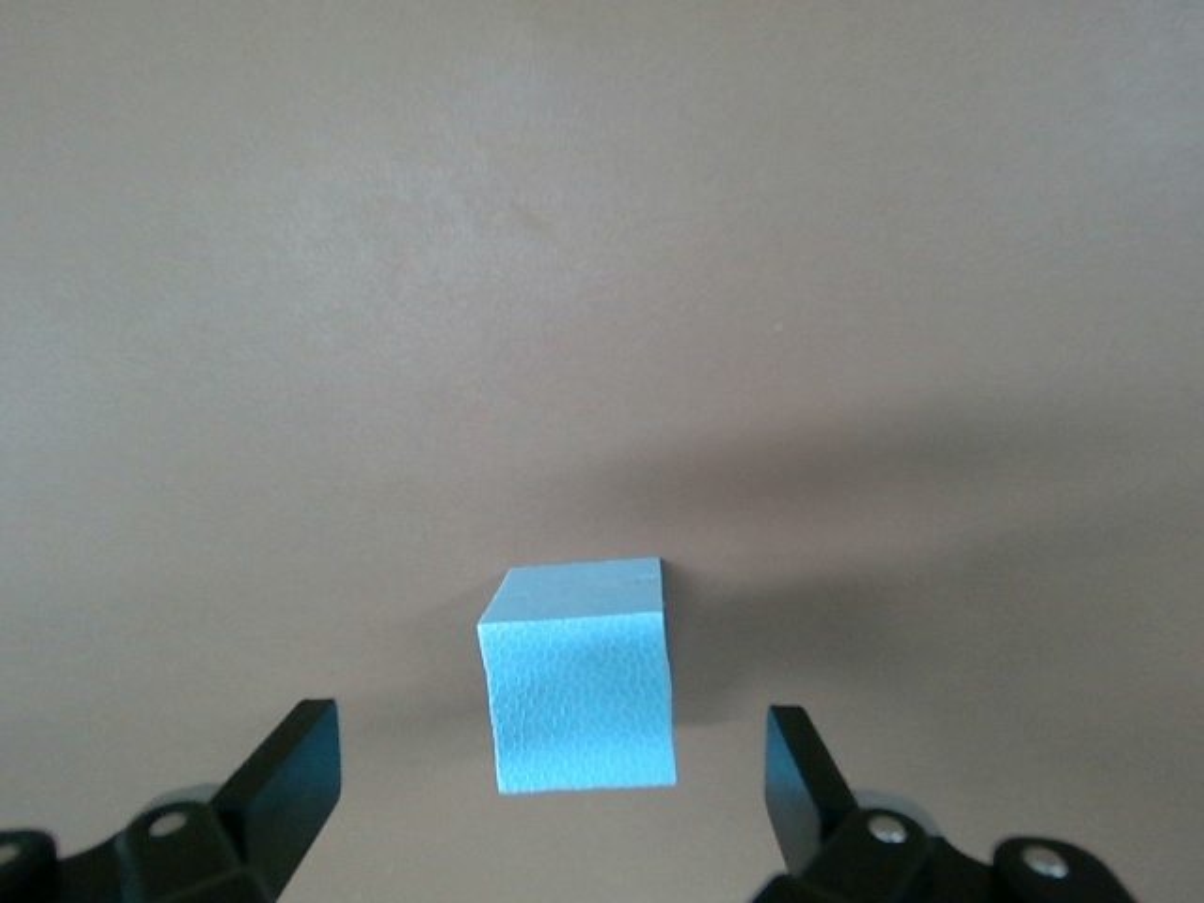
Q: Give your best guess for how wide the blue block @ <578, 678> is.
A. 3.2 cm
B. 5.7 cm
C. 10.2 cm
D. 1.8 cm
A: B. 5.7 cm
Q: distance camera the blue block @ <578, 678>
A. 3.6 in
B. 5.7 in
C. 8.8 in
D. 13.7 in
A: C. 8.8 in
